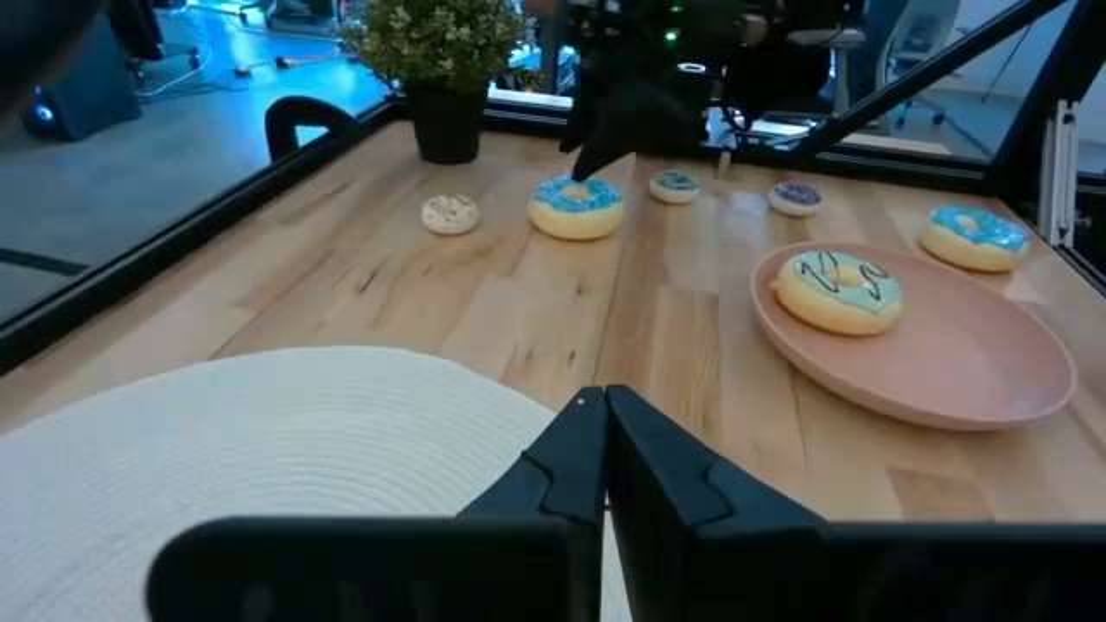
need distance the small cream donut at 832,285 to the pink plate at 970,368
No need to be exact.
10 cm
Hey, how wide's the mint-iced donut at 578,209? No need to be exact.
8 cm
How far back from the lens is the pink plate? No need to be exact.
36 cm
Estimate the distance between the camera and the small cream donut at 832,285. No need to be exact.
37 cm
